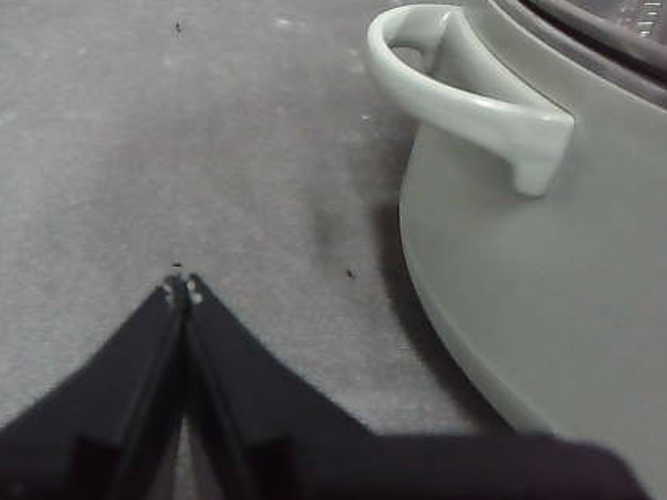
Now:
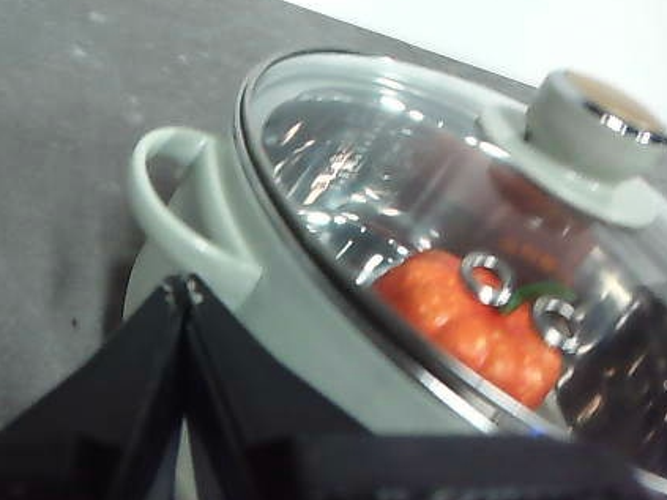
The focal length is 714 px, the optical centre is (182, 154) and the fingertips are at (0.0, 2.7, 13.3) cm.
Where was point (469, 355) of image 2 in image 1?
out of view
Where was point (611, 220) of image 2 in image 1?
out of view
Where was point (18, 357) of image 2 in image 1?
[297, 314]
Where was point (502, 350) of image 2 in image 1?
out of view
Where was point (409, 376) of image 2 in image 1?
out of view
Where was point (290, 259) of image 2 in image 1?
[616, 89]
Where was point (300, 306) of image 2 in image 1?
[645, 141]
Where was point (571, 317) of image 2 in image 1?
out of view
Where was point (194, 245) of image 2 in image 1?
[475, 105]
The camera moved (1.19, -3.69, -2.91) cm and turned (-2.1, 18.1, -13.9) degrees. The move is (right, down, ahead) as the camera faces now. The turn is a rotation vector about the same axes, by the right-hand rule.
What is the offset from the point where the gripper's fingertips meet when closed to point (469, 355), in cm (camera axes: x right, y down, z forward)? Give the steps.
Match in image 1: out of view, so can't triangulate
Estimated depth ≈ 27.6 cm
Right of the camera = (x - centre x) × depth / focal length = (469 - 182) × 27.6 / 714 = 11.1 cm
Down from the camera = (y - centre y) × depth / focal length = (355 - 154) × 27.6 / 714 = 7.8 cm
Offset = (right, down, depth) - fingertips = (11.1, 7.8, 27.6) - (0.0, 2.7, 13.3) = (11.1, 5.1, 14.3) cm
Would closing now pinch that exact spot? no
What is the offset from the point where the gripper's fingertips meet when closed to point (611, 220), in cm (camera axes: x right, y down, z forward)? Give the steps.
Match in image 1: out of view, so can't triangulate
Estimated depth ≈ 24.3 cm
Right of the camera = (x - centre x) × depth / focal length = (611 - 182) × 24.3 / 714 = 14.6 cm
Down from the camera = (y - centre y) × depth / focal length = (220 - 154) × 24.3 / 714 = 2.2 cm
Offset = (right, down, depth) - fingertips = (14.6, 2.2, 24.3) - (0.0, 2.7, 13.3) = (14.6, -0.5, 11.0) cm
Would closing now pinch that exact spot? no
